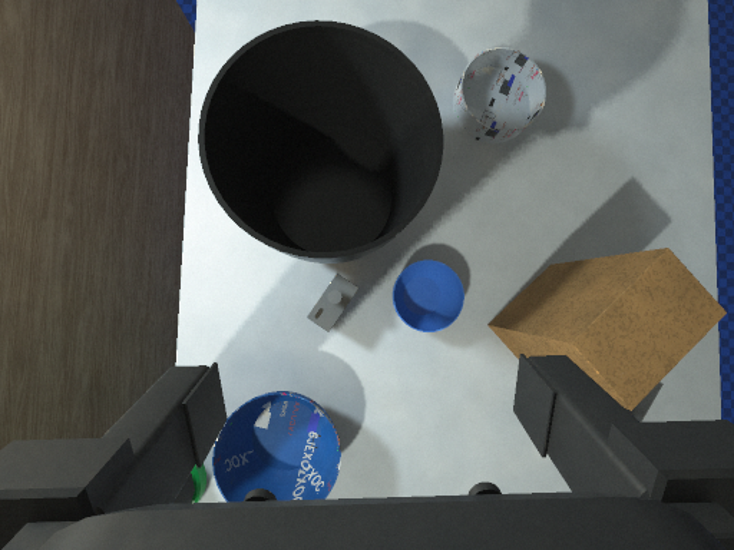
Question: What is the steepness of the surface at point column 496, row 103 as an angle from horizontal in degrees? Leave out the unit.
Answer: 0

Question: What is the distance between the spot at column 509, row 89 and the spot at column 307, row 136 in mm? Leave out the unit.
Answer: 285

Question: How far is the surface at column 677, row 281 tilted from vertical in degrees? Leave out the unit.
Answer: 90

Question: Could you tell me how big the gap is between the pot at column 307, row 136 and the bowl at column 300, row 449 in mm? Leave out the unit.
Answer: 146

